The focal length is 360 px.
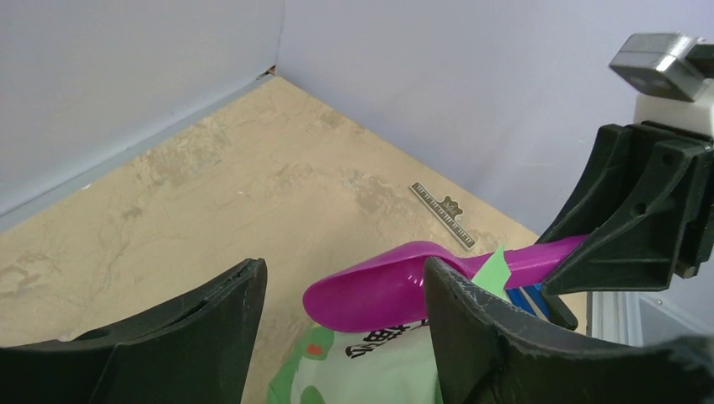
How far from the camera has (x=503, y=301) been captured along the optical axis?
0.098 m

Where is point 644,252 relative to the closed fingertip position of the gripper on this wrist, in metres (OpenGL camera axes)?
(0.195, -0.007, -0.089)

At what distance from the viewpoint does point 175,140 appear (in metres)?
0.543

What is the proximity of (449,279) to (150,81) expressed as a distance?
1.759ft

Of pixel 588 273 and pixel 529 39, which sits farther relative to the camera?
pixel 529 39

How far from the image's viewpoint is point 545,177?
64.0 cm

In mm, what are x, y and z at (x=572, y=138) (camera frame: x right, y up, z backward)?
(340, 109, -582)

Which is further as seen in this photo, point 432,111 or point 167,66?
point 432,111

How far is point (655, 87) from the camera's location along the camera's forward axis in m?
0.224

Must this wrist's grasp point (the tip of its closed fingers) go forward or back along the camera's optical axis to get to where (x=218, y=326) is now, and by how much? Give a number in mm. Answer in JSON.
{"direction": "back", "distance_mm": 49}

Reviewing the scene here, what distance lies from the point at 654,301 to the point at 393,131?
1.884ft

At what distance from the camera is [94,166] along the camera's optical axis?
0.480m

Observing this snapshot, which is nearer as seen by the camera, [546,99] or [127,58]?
[127,58]

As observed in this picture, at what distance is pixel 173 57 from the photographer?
511 millimetres

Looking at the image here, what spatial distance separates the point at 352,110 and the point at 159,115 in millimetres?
354

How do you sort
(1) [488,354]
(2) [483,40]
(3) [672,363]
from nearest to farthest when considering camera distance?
(3) [672,363] → (1) [488,354] → (2) [483,40]

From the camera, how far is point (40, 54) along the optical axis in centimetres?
36.3

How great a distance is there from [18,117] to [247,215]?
0.849 ft

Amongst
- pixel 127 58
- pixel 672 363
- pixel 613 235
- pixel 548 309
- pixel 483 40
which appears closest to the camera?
pixel 672 363

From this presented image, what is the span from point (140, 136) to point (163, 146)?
3.9 centimetres

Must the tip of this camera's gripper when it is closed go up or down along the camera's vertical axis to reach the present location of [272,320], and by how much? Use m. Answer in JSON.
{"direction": "down", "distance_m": 0.109}

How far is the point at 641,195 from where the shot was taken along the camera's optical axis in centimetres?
22.3

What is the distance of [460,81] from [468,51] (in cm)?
4.9

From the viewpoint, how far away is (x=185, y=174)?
509 mm

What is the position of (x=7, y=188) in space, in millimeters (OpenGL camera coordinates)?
(-400, 19, -403)

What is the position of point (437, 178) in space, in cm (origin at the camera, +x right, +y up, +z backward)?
(14.3, 5.1, -68.8)

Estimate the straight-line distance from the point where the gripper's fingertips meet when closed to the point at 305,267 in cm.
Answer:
34.3
